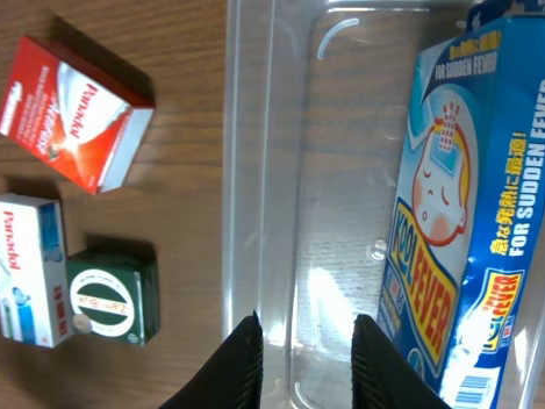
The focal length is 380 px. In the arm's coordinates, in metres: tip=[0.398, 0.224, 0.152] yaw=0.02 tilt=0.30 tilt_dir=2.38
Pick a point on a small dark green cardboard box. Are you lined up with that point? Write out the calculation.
Small dark green cardboard box: pixel (113, 279)
Spot straight below the gripper: (360, 208)
Error right in the image ≈ -0.175 m
Error up in the image ≈ -0.058 m
Image right, in the arm's axes = (cos(yaw), sin(yaw)) = (cos(0.02), sin(0.02)) = (1.000, 0.020)
Image up, in the arm's axes = (-sin(yaw), cos(yaw)) = (-0.020, 1.000)
Move = error right × image right + error up × image up = -0.175 × (1.000, 0.020) + (-0.058) × (-0.020, 1.000) = (-0.174, -0.061) m
Target = tip + move = (0.398, 0.224) + (-0.174, -0.061) = (0.224, 0.163) m
Length of the move = √((-0.174)² + (-0.061)²) = 0.184 m
Lined up (within 0.02 m)? 0.184 ≥ 0.02, so no
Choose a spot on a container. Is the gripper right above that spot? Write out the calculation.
Container: pixel (318, 62)
Spot straight below the gripper: (360, 208)
Error right in the image ≈ -0.028 m
Error up in the image ≈ 0.092 m
Image right, in the arm's axes = (cos(yaw), sin(yaw)) = (cos(0.02), sin(0.02)) = (1.000, 0.020)
Image up, in the arm's axes = (-sin(yaw), cos(yaw)) = (-0.020, 1.000)
Move = error right × image right + error up × image up = -0.028 × (1.000, 0.020) + 0.092 × (-0.020, 1.000) = (-0.030, 0.091) m
Target = tip + move = (0.398, 0.224) + (-0.030, 0.091) = (0.368, 0.315) m
Length of the move = √((-0.030)² + 0.091²) = 0.096 m
Lined up (within 0.02 m)? 0.096 ≥ 0.02, so no
